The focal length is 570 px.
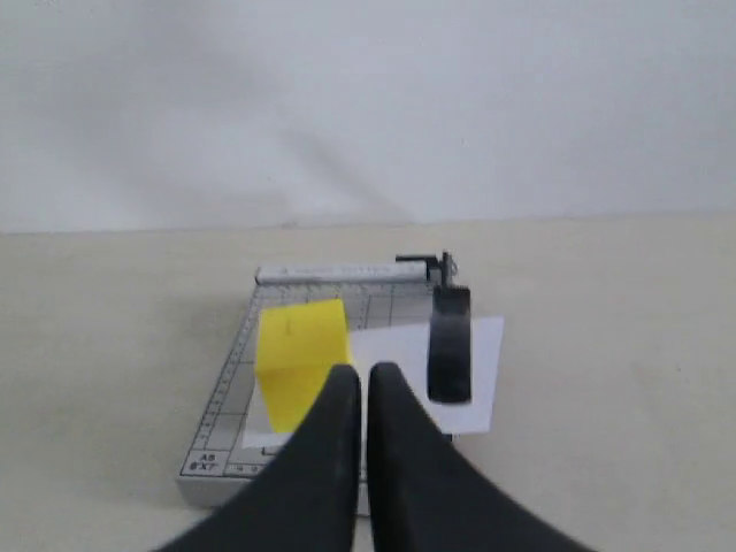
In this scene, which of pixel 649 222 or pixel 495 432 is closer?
pixel 495 432

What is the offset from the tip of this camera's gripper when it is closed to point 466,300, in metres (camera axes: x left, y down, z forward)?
(-0.053, -0.007, 0.174)

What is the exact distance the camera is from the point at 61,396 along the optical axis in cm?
49.7

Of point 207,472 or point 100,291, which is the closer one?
point 207,472

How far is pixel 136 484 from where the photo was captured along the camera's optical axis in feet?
1.364

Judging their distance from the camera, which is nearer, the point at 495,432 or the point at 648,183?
the point at 495,432

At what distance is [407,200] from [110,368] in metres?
0.348

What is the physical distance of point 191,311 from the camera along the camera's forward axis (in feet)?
1.890

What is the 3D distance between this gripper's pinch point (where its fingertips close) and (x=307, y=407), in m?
0.271

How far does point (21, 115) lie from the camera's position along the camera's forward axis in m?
0.645

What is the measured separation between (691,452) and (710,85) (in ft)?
1.114

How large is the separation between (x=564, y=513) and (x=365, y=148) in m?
0.395

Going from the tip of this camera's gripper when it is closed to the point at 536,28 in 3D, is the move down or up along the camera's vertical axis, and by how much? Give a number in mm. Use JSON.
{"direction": "up", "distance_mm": 236}

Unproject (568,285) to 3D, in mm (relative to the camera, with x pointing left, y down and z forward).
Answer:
(-191, 32, 537)

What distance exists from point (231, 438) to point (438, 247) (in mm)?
310

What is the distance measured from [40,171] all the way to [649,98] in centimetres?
67.7

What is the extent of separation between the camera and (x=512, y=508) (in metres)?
0.068

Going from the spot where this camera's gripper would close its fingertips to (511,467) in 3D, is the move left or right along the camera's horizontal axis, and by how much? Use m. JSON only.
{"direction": "right", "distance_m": 0.100}

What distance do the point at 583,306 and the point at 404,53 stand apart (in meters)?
0.290

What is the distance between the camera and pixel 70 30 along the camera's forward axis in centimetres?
57.7

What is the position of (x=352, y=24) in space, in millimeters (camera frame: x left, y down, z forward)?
(13, -215, 538)

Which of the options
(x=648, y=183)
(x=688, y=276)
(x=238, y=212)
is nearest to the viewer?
(x=688, y=276)

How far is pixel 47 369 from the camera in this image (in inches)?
20.75

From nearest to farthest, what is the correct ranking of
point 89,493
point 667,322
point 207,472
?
point 207,472 → point 89,493 → point 667,322

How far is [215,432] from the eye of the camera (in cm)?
39.9

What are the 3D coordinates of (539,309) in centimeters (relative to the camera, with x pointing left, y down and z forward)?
(-15.8, 5.2, 51.6)

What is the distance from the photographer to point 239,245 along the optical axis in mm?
667
